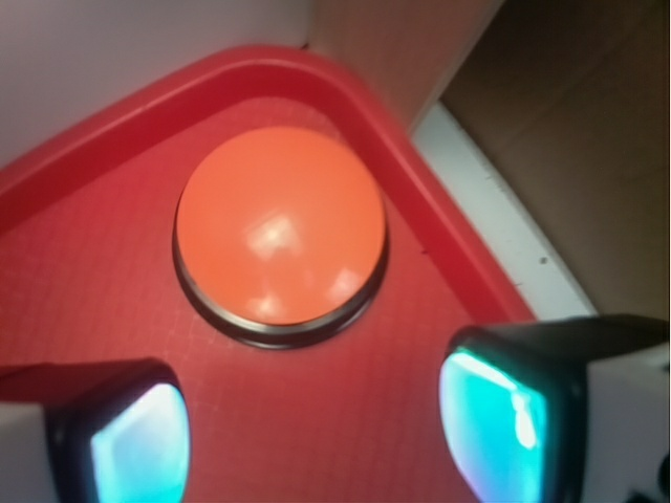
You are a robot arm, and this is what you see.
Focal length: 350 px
[request] Need depth of the orange button near (280, 231) from the camera.
(A) 5.2 cm (B) 11.3 cm (C) 2.4 cm
[reply] B
[request] Determine the distance from the surface at (346, 84) to the surface at (129, 220).
(A) 15.8 cm (B) 11.2 cm
[reply] B
[request] Compare the depth of the surface at (129, 220) and the surface at (488, 169). Which is farther?
(A) the surface at (488, 169) (B) the surface at (129, 220)
[reply] A
[request] Distance of the surface at (346, 84) from the lens?
(A) 15.2 cm (B) 9.5 cm (C) 3.7 cm (D) 6.0 cm
[reply] A
[request] How far off is the surface at (455, 108) from whoever took this picture?
(A) 30.6 cm (B) 9.4 cm (C) 55.3 cm (D) 17.0 cm
[reply] D
